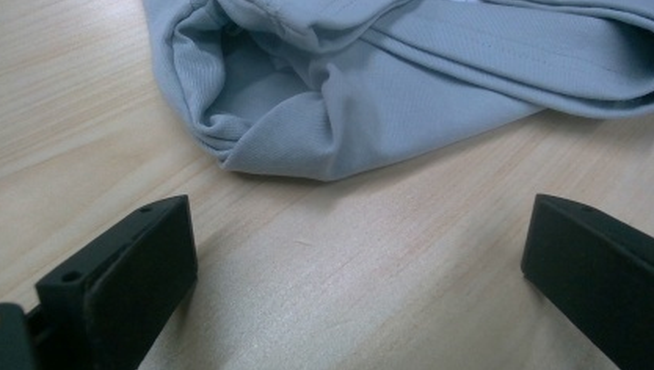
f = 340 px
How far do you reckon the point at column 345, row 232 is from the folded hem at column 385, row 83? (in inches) Roughly 2.1 in.
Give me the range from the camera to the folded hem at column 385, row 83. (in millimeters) Depth: 116 mm.
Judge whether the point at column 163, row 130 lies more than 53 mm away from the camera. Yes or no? yes
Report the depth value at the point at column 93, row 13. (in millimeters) The camera is 171 mm from the point at column 93, row 13.
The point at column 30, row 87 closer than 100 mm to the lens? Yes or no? no
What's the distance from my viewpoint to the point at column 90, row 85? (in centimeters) 14.1 cm, roughly.
